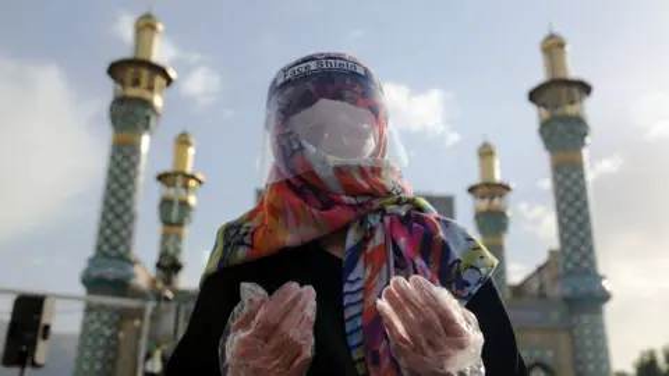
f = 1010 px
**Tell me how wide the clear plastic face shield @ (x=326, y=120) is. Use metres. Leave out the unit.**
0.20

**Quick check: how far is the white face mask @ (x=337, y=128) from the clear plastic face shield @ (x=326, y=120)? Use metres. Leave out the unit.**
0.02

